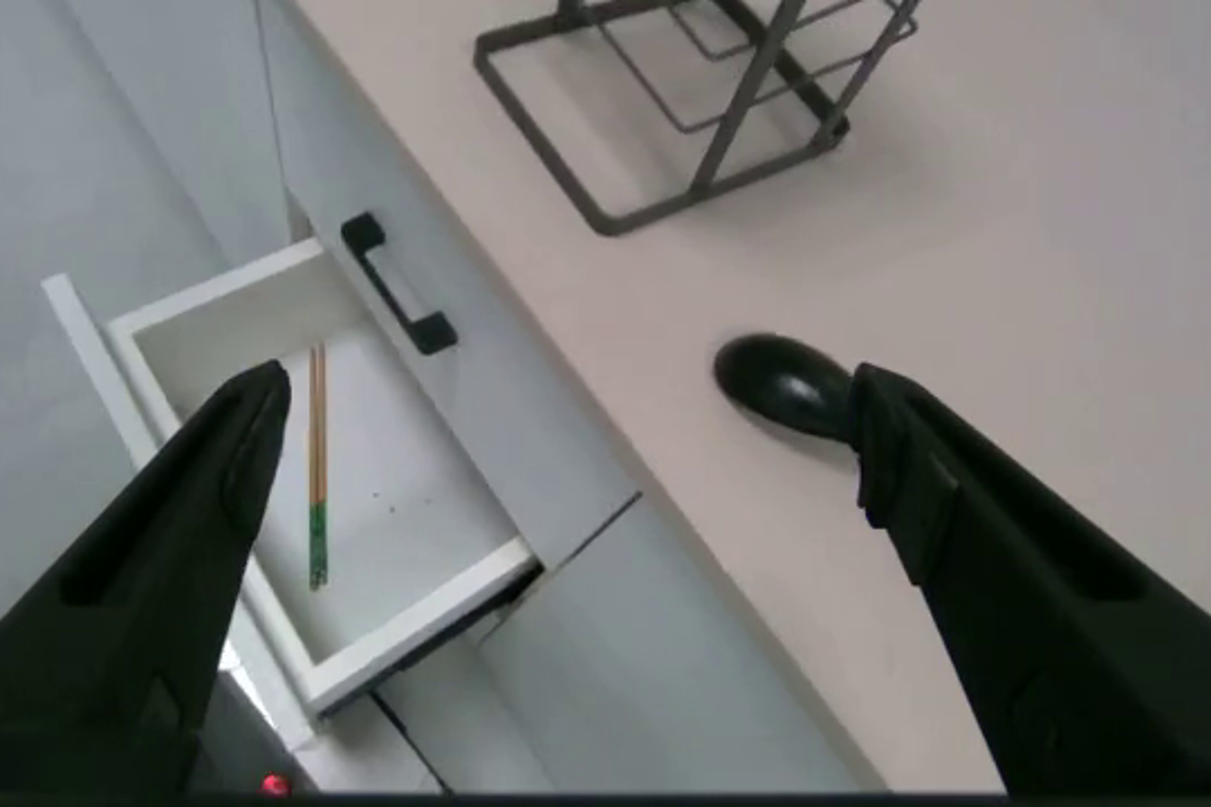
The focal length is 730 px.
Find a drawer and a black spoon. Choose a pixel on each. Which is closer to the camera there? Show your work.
Drawer: at (528, 433), depth ≈ 38.4 cm
Black spoon: at (777, 377), depth ≈ 25.2 cm
Depths: 25.2 < 38.4
Answer: black spoon
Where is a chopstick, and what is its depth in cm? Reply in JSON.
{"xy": [317, 350], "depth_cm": 67.0}
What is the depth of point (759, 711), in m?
0.310
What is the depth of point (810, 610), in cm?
23.5
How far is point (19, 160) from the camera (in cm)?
111.8
